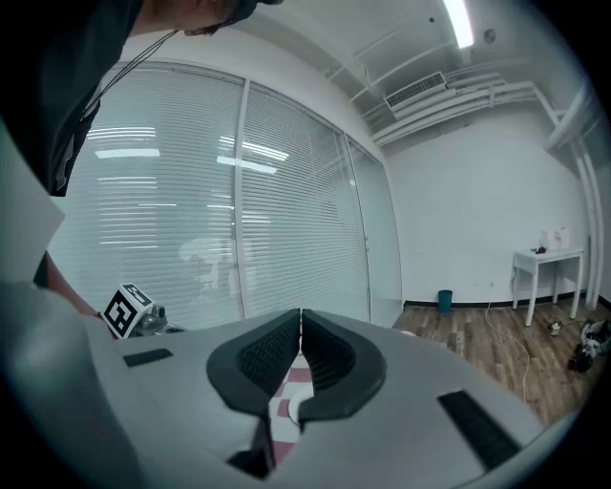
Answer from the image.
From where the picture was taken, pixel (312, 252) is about 878mm away.
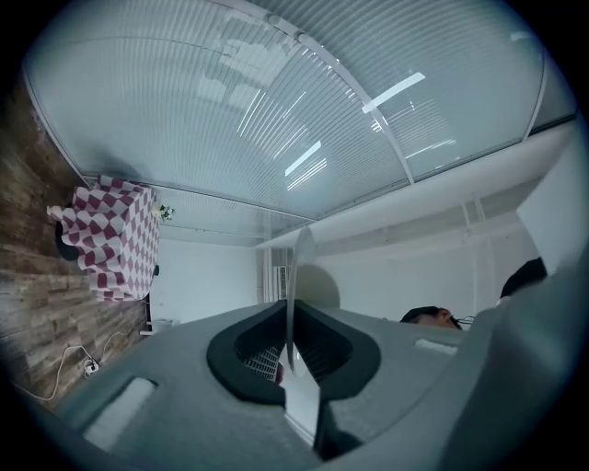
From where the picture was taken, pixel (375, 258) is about 2105mm away.
